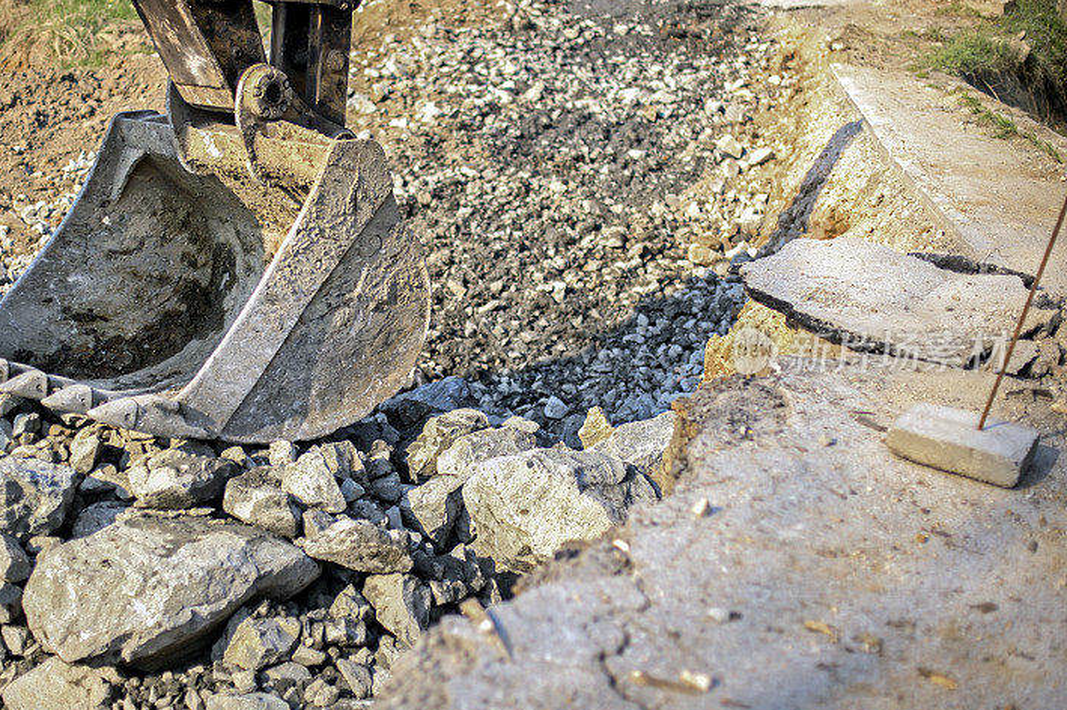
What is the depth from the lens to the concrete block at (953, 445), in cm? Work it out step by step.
Opposite edges: (893, 423), (1031, 461)
True size across the line of sight ≈ 36.5 cm
Apparent size = √((1031 - 893)² + (461 - 423)²) = 143 px
Focal length ≈ 880 px
Distance = focal length × true size / apparent size = 880 × 36.5 / 143 = 224.6 cm
